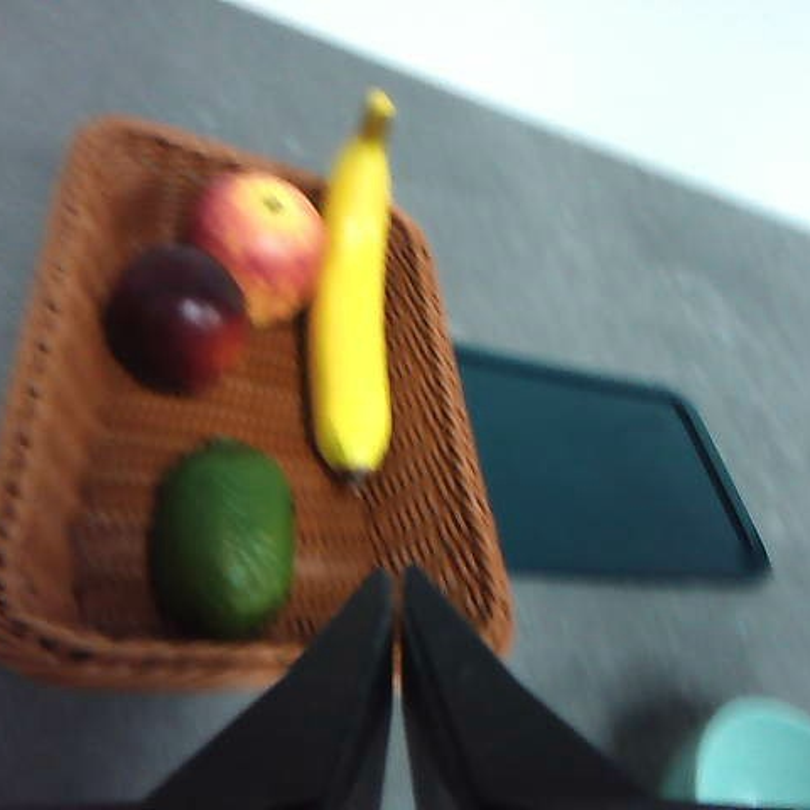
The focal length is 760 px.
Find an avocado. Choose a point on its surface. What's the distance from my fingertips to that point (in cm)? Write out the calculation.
Where the fingertips would meet: pixel (403, 590), depth ≈ 12.3 cm
Avocado: pixel (221, 537), depth ≈ 27.4 cm
Ahead = object depth − fingertip depth = 27.4 − 12.3 = 15.1 cm
Right of the fingertips ≈ -6.4 cm
Down from the fingertips ≈ 1.7 cm
Distance = √(ahead² + right² + down²) = √(15.1² + (-6.4)² + 1.7²) = 16.5 cm
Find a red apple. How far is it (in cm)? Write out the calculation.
Pixel: (257, 242)
Edges: (220, 177), (307, 298)
Apparent size = √((307 − 220)² + (298 − 177)²) = 149 px
True size ≈ 7.1 cm
Distance = focal length × true size / apparent size = 760 × 7.1 / 149 = 36.2 cm
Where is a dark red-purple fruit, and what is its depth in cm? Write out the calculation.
Pixel: (178, 316)
Edges: (121, 272), (227, 364)
Apparent size = √((227 − 121)² + (364 − 272)²) = 140 px
True size ≈ 5.9 cm
Distance = focal length × true size / apparent size = 760 × 5.9 / 140 = 32.0 cm
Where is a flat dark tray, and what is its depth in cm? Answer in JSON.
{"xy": [604, 490], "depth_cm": 48.2}
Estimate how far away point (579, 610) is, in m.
0.41
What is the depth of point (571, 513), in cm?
45.4
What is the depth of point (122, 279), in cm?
33.4
